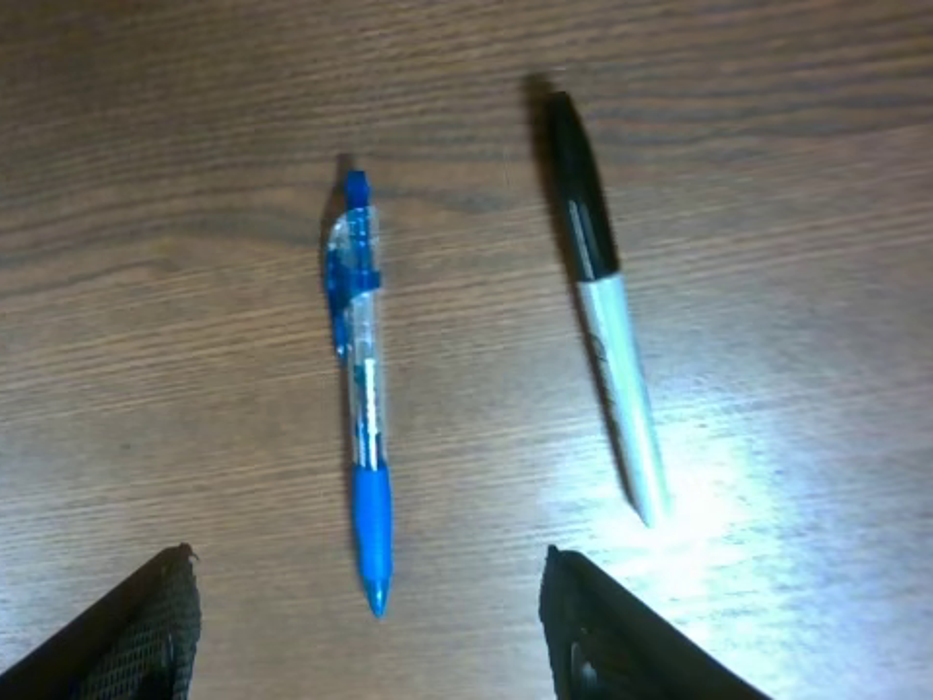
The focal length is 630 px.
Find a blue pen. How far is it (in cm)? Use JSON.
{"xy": [350, 271], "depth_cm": 18.2}
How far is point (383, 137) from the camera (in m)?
0.178
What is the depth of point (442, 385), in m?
0.197
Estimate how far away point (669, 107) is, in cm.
17.3
